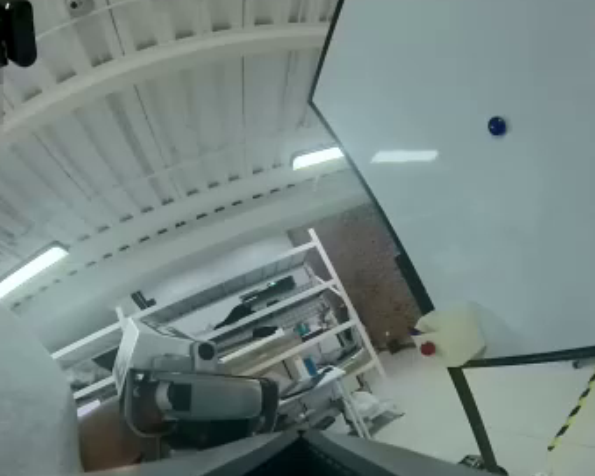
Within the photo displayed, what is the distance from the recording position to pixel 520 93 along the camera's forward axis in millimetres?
329

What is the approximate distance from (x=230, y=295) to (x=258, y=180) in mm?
1317

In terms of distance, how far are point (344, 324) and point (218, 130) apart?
2.007 metres

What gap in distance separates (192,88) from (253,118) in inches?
24.47

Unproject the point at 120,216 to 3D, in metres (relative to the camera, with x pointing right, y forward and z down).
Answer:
(-1.725, 2.399, -0.276)

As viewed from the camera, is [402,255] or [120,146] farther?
[120,146]

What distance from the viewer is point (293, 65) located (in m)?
1.995

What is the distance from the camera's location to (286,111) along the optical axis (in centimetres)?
238.8

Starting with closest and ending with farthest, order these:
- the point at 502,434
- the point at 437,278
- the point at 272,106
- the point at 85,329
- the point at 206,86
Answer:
1. the point at 437,278
2. the point at 502,434
3. the point at 206,86
4. the point at 272,106
5. the point at 85,329

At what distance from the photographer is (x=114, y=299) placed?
9.222ft

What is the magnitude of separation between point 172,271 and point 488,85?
3.281m

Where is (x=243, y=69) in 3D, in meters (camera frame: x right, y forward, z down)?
(-0.387, 1.841, -1.226)

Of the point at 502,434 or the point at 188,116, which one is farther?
the point at 188,116

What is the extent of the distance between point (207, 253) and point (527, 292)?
3.117m

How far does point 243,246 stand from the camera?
366.5 centimetres

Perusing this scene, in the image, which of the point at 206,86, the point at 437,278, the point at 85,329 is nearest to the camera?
the point at 437,278

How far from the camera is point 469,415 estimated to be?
19.99 inches

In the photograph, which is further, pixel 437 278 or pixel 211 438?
pixel 437 278

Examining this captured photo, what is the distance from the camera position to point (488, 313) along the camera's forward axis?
44.7 cm

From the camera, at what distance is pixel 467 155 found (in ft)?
1.463

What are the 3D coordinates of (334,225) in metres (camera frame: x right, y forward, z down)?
(0.540, 3.945, -0.190)

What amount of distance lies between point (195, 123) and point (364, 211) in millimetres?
2439

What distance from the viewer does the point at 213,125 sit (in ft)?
7.064
